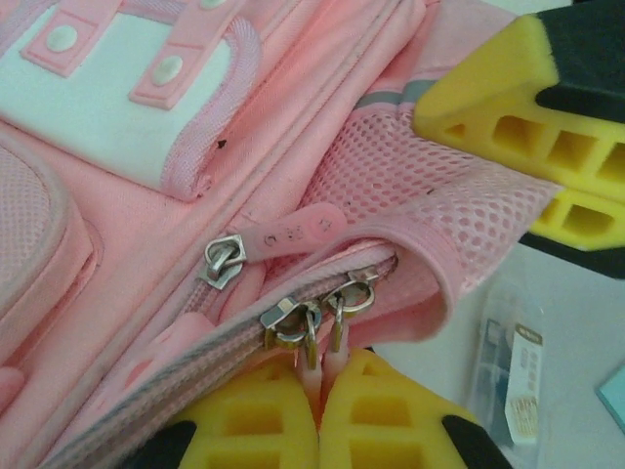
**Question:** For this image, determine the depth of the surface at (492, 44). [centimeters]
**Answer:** 9.6

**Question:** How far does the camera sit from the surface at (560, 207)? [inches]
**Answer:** 3.7

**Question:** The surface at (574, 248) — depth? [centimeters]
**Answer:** 10.0

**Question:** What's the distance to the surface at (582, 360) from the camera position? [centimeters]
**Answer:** 26.9

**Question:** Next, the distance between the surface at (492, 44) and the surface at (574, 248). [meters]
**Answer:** 0.057

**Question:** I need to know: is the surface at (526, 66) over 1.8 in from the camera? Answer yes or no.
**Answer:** yes

